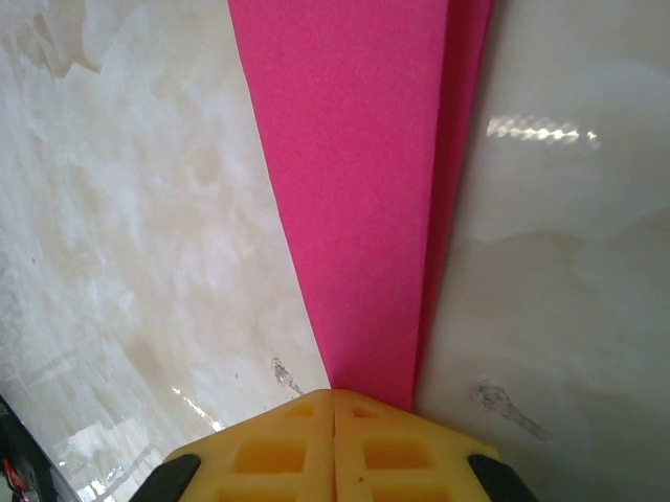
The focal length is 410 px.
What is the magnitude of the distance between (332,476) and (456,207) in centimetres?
4.4

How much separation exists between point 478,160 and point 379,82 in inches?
0.79

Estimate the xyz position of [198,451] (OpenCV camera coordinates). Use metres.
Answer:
(-0.022, 0.031, 0.065)

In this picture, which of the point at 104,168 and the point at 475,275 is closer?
the point at 475,275

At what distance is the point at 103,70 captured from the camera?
11.9cm

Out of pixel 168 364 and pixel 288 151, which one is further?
pixel 168 364

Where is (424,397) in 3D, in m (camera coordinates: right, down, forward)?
(0.017, 0.027, 0.078)

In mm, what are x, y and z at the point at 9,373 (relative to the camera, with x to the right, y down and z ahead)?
(-252, 92, 315)

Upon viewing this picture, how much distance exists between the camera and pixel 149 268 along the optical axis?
13.2 cm

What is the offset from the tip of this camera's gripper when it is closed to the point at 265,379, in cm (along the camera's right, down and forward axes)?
(-1.9, -0.3, 1.4)

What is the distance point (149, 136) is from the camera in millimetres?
113

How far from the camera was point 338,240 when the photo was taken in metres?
0.079

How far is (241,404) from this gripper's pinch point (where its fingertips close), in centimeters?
3.8

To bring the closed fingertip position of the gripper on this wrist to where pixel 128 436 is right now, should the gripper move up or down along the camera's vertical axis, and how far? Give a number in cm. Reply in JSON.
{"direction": "down", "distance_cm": 4.7}

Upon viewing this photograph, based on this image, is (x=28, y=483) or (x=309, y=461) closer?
(x=309, y=461)

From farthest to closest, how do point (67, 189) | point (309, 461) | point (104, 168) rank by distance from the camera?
1. point (67, 189)
2. point (104, 168)
3. point (309, 461)

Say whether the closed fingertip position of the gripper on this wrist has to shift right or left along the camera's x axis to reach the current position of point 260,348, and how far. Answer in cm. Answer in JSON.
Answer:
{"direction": "left", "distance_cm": 2.0}

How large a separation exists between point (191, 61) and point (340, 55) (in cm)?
4.5

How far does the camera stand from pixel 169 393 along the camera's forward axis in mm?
146

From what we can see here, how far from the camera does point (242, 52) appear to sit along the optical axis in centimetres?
8.1

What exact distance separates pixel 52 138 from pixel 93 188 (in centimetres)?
3.3

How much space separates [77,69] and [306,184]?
0.100m

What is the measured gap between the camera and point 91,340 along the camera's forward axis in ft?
0.604

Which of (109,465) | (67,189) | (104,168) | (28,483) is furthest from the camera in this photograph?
(28,483)

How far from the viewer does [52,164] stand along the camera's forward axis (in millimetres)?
160

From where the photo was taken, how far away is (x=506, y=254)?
62 millimetres

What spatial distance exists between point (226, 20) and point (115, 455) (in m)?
0.209
